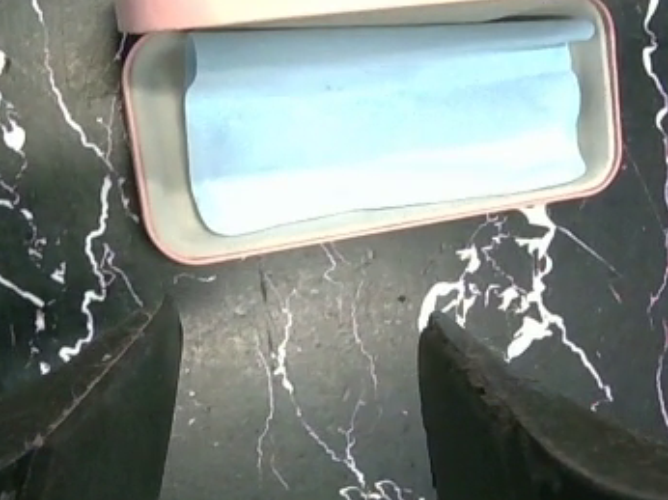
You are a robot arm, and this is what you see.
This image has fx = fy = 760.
Which of the spot at (584, 211) and the pink case at pixel (147, 170) is the camera farther from?
The spot at (584, 211).
Taking depth into account, what's the distance between the light blue cloth at pixel (377, 112) and the pink case at pixel (147, 170) (cm)?
7.5 centimeters.
Say whether the light blue cloth at pixel (377, 112) is located less than 11 centimeters from the camera that shot this. Yes or no?
No.
Which is farther out, the spot at (348, 182) or the spot at (564, 275)?
The spot at (564, 275).
How far apart, point to point, are the spot at (564, 275) and the spot at (211, 134) (cm)?
14.0 centimeters.
Check: the spot at (464, 170) nearer than 30 centimeters to camera? Yes or no?
Yes.
Next, the distance between the spot at (462, 27) and the spot at (348, 182). Give it in cm.
6.2 centimeters.
